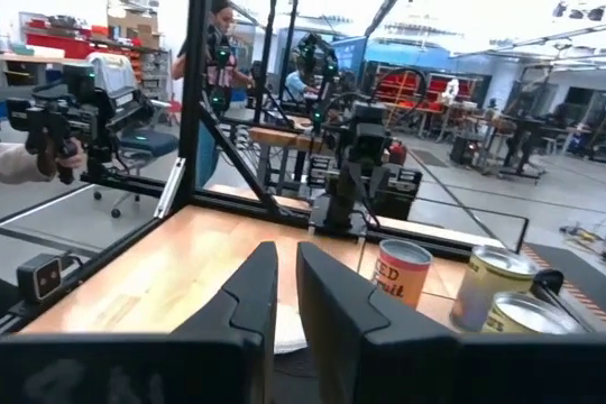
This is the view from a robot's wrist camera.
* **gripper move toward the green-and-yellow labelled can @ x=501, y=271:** Right 274 millimeters, down 166 millimeters, forward 266 millimeters
